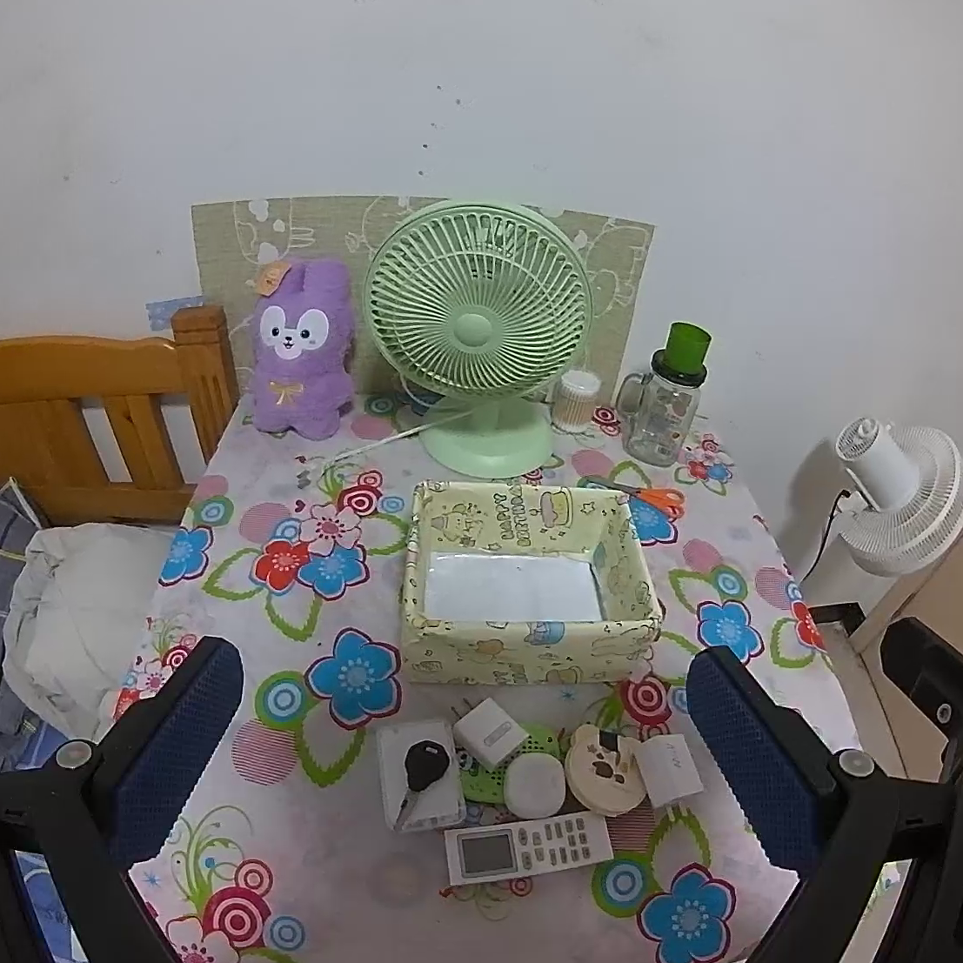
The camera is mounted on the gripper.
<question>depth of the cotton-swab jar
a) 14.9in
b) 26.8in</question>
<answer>b) 26.8in</answer>
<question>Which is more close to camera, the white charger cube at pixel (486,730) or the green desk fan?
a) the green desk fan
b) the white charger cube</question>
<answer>b) the white charger cube</answer>
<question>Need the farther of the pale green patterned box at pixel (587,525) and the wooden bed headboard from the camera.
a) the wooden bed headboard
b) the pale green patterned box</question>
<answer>a) the wooden bed headboard</answer>
